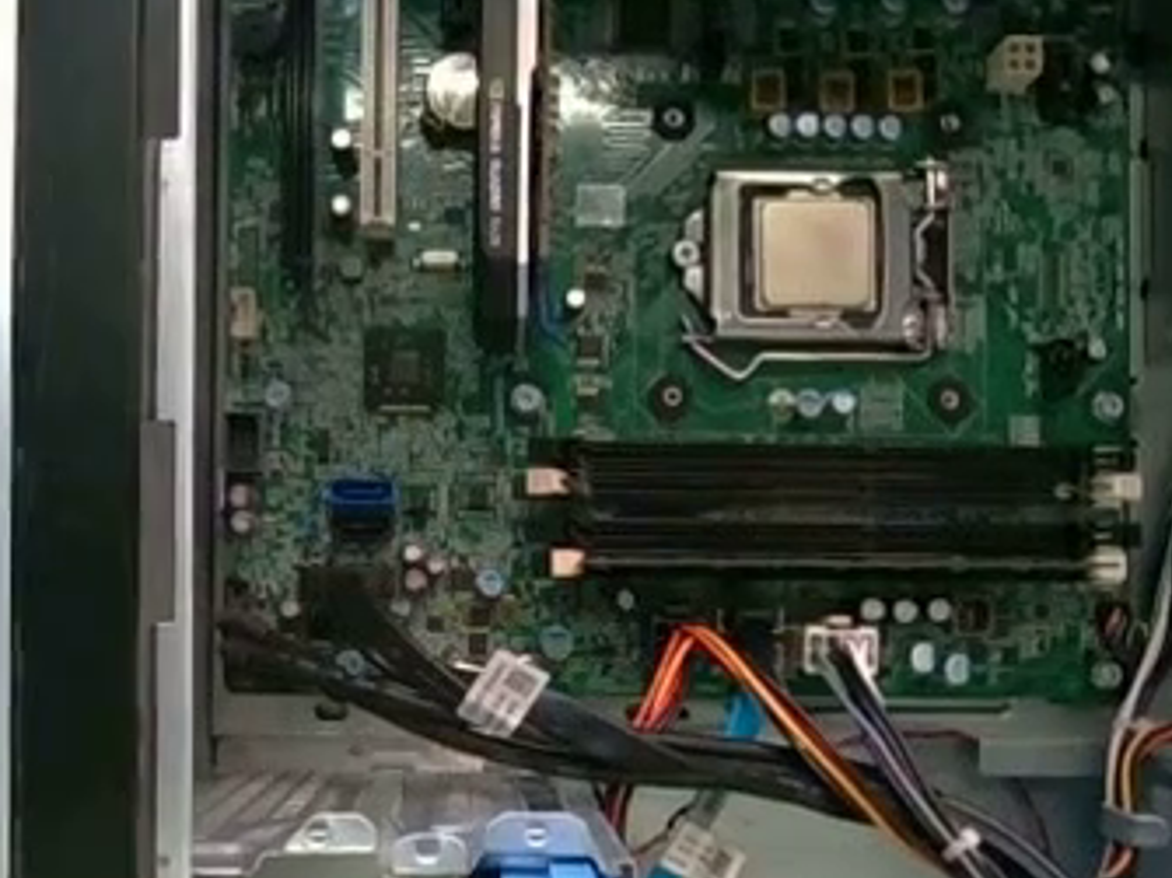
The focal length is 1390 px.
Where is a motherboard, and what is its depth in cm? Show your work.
Pixel: (676, 159)
Edge pixels: (226, 233), (1132, 240)
Span in pixels = √((1132 - 226)² + (240 - 233)²) = 906 px
Physical span ≈ 24.6 cm
Distance from the camera = focal length · physical span / span in pixels = 1390 · 24.6 / 906 = 37.7 cm
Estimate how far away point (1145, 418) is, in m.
0.385
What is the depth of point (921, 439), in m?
0.373
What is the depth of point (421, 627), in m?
0.369
